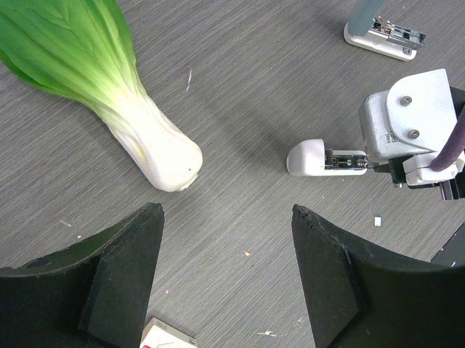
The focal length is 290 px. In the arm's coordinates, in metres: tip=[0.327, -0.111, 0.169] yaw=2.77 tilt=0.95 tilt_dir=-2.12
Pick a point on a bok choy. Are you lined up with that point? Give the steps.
Bok choy: pixel (68, 47)
Going straight down, the gripper lands at: (192, 200)
Gap right in the picture: about -0.102 m
Gap up in the picture: about 0.119 m
Picture right, in the arm's axes = (cos(yaw), sin(yaw)) = (cos(2.77), sin(2.77)) = (-0.932, 0.363)
Picture up, in the arm's axes = (-sin(yaw), cos(yaw)) = (-0.363, -0.932)
Move = gap right * picture right + gap up * picture up = -0.102 * (-0.932, 0.363) + 0.119 * (-0.363, -0.932) = (0.052, -0.148) m
Target = tip + move = (0.327, -0.111) + (0.052, -0.148) = (0.379, -0.259) m
Distance to move = sqrt(0.052^2 + (-0.148)^2) = 0.157 m
Lined up (within 0.02 m)? 0.157 >= 0.02, so no
